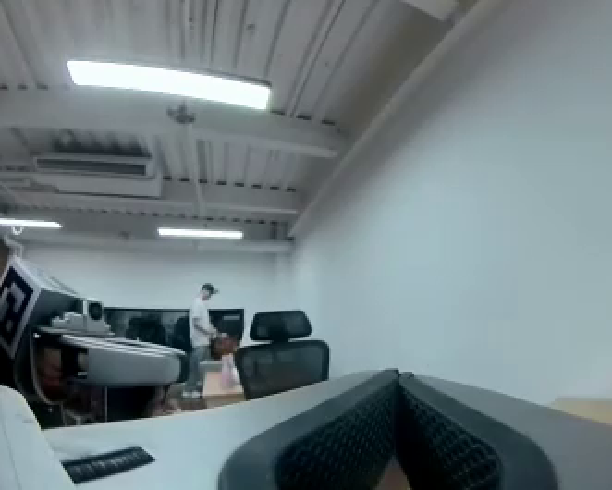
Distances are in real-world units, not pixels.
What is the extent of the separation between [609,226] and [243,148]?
4137 millimetres

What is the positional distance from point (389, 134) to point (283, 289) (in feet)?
14.654

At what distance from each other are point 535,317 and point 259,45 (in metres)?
2.956

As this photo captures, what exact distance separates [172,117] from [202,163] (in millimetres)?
2167

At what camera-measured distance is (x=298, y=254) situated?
5302mm

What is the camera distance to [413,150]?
6.724ft

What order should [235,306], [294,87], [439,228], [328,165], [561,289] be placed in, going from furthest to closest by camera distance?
[235,306]
[328,165]
[294,87]
[439,228]
[561,289]

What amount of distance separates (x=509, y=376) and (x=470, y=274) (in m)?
0.629

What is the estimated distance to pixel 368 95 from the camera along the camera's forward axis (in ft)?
8.458

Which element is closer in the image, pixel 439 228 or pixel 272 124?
pixel 439 228

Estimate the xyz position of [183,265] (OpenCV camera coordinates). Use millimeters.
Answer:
(-2550, 425, 5977)

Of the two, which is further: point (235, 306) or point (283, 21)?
point (235, 306)

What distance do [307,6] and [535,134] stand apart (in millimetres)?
1998

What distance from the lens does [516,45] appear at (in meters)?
1.063

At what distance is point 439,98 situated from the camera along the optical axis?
1.740m

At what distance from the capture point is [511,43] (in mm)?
1099

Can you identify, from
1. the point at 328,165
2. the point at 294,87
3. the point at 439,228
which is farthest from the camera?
the point at 328,165

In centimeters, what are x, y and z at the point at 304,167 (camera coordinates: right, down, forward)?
(-5.9, -121.6, 439.6)

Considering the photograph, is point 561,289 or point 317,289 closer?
point 561,289

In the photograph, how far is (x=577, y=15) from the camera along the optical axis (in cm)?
67.7

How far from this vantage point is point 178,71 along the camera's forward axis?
5.740 feet

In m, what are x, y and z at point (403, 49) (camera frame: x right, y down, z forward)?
(0.736, -1.690, 1.969)

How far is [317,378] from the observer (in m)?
1.974
